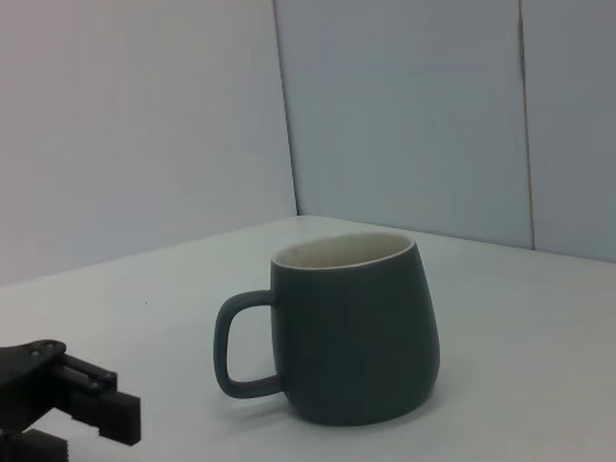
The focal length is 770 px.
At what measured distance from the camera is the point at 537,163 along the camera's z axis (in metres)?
0.665

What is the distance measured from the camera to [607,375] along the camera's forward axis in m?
0.426

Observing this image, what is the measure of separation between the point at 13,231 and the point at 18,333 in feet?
0.618

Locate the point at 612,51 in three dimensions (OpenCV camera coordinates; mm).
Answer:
(228, -134, 580)

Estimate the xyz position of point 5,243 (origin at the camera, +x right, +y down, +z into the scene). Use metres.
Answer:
(-0.307, 0.013, 0.802)

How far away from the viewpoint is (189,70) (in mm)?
894

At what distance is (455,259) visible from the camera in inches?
27.78

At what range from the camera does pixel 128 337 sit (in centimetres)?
60.1

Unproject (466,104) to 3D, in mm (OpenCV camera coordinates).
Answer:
(147, -118, 719)

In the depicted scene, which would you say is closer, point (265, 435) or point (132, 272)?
point (265, 435)

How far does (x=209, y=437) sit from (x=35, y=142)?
19.51 inches

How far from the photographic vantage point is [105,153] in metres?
0.849

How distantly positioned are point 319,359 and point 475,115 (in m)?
0.381

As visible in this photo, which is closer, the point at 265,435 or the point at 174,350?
the point at 265,435

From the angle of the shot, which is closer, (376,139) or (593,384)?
(593,384)

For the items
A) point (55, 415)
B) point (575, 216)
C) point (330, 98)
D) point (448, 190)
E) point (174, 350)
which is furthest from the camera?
point (330, 98)

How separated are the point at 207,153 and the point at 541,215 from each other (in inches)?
16.31

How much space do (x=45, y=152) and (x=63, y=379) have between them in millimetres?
491

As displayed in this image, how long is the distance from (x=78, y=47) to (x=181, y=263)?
246 millimetres

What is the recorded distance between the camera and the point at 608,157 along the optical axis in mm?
604

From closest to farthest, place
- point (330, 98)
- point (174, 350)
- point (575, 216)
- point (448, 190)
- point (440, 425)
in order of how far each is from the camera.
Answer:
point (440, 425), point (174, 350), point (575, 216), point (448, 190), point (330, 98)

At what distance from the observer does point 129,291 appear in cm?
73.7

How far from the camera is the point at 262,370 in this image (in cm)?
49.7
